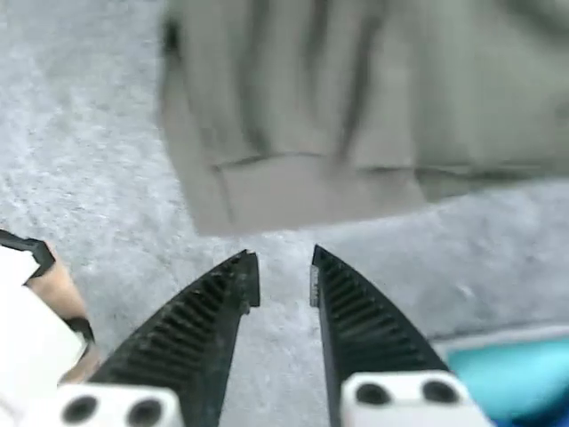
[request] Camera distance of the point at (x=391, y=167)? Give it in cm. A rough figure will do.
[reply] 18 cm.
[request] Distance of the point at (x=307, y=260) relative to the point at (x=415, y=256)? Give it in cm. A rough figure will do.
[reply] 5 cm.
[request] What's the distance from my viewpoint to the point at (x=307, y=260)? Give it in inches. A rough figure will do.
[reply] 8 in.
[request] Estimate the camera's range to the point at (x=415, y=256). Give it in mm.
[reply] 198 mm.
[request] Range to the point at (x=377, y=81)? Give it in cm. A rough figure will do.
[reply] 16 cm.
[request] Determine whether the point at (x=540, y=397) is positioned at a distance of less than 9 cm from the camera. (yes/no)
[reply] No.
